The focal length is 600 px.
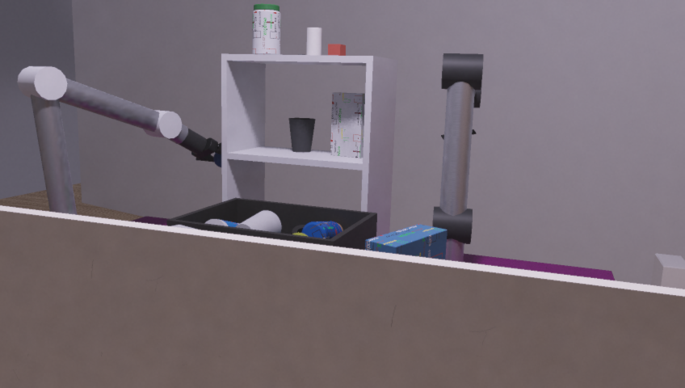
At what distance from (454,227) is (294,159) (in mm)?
464

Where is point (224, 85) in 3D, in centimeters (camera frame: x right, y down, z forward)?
(-31.9, -29.5, 161.4)

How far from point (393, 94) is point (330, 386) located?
3.776ft

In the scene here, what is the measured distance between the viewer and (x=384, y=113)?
1.583m

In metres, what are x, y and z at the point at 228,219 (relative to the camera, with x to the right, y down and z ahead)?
(-0.299, 0.066, 1.554)

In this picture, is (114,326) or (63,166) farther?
(63,166)

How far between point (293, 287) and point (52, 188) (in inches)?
41.29

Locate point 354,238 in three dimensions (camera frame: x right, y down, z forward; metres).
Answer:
(0.026, 0.097, 1.316)

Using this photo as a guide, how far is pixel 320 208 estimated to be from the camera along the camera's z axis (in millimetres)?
1509

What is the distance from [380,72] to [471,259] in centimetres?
59.3

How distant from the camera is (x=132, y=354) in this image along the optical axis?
69.2 cm

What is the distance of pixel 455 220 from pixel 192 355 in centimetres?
84.6

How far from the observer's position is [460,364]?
565mm

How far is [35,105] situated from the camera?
137.7 cm

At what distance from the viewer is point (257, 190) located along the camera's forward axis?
1828mm

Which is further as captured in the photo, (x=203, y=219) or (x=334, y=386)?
(x=203, y=219)

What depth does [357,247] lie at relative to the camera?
1.345m

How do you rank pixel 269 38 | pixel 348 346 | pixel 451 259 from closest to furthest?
pixel 348 346 → pixel 451 259 → pixel 269 38

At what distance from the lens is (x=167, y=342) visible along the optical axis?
26.48 inches

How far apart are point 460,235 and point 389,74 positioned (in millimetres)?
490

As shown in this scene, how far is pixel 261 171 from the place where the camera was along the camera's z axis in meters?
1.841

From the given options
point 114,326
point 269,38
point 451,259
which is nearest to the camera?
point 114,326

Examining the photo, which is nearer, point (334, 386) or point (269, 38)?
point (334, 386)
